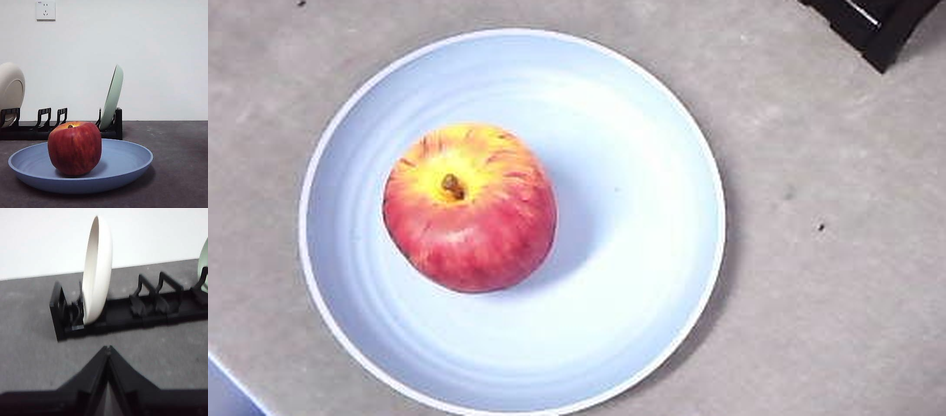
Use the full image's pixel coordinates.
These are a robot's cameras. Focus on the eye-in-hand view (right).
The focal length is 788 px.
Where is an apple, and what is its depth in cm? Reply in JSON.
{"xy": [469, 204], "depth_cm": 32.9}
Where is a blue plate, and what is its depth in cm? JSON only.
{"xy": [621, 246], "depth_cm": 40.5}
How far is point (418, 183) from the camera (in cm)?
33.3
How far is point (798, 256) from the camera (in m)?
0.418
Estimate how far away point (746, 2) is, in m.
0.456
